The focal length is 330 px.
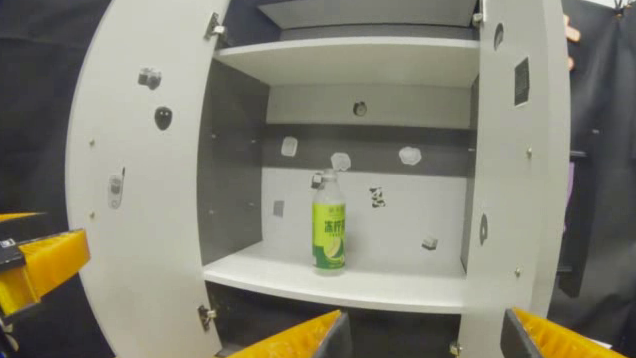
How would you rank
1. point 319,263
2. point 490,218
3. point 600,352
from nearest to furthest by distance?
point 600,352
point 490,218
point 319,263

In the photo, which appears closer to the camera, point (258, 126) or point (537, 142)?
point (537, 142)

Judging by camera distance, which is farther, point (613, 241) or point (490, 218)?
point (613, 241)

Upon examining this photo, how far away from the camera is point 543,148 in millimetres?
161

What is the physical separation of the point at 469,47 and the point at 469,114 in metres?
0.259

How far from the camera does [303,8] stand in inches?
24.96

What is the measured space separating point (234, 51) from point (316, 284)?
0.495 m

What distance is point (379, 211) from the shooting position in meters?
0.716

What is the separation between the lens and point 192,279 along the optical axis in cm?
53.2

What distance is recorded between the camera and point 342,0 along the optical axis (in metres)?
0.584

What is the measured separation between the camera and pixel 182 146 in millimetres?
511

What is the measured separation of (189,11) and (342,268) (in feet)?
1.964

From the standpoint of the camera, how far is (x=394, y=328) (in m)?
0.618

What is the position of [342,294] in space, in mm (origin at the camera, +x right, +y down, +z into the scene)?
(31, 212, 494)

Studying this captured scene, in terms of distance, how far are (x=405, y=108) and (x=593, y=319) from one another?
102.8 centimetres

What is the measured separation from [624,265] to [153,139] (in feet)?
4.329

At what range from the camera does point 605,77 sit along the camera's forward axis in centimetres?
70.6

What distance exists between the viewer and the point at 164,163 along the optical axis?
47.2 cm

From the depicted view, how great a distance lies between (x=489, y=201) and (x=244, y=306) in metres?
0.602

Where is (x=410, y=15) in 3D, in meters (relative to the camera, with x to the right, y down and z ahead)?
(0.179, -0.427, 0.625)

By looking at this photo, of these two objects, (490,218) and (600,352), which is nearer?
(600,352)

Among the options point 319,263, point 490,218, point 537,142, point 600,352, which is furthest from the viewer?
point 319,263

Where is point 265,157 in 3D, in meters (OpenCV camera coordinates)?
(-0.134, -0.060, 0.798)
